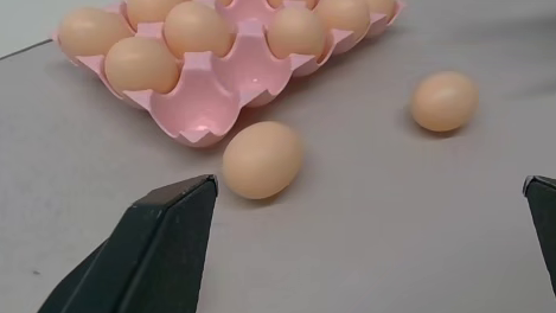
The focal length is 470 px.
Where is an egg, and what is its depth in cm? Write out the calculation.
Pixel: (262, 159)
Opposite edges: (222, 160), (301, 160)
Span in pixels = 301 - 222 = 79 px
Real span ≈ 4.1 cm
Distance from the camera = focal length * real span / span in pixels = 470 * 4.1 / 79 = 24.4 cm
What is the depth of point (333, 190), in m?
0.264
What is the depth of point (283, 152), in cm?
24.0
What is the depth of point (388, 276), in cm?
23.1
